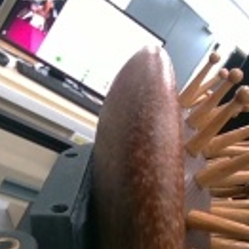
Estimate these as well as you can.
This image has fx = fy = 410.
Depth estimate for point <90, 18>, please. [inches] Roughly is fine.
67
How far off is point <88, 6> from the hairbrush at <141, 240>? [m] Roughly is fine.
1.70
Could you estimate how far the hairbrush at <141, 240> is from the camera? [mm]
73
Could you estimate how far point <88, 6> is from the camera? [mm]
1692
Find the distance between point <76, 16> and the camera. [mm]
1690
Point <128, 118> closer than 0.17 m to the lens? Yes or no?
yes
